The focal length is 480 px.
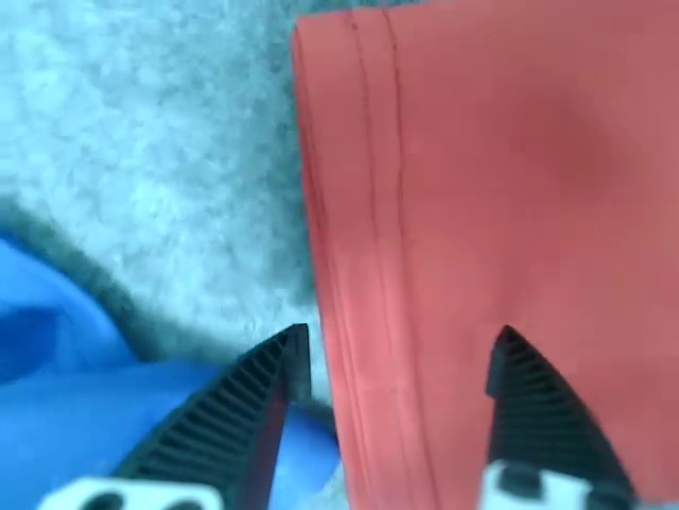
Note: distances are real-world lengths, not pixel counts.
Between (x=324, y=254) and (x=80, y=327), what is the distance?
0.067 m

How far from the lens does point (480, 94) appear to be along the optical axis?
10.8 centimetres

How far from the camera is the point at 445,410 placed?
0.131 m

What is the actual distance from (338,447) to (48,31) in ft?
0.420

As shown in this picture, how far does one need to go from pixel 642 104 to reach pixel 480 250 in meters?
0.050

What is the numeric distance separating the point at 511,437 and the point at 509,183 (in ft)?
0.192

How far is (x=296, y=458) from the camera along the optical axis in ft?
0.450

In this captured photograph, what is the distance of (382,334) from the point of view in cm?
12.2

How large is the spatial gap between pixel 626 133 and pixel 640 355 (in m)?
0.058

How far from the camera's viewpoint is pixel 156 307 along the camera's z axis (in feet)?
0.425

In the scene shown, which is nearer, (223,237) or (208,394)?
(208,394)

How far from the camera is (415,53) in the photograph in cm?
10.5

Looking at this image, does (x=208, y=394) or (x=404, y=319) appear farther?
(x=404, y=319)

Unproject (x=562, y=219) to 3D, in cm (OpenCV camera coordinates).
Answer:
(5.5, -0.9, 11.8)

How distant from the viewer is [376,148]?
0.349ft

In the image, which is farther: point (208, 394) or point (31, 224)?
point (31, 224)

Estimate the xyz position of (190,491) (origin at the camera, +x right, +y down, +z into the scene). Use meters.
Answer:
(-0.023, 0.036, 0.074)

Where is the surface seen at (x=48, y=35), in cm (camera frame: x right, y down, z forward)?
(-6.4, -4.8, 10.5)

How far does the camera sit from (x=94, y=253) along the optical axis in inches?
4.87

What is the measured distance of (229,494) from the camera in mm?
78

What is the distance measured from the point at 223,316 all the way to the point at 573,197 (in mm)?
95
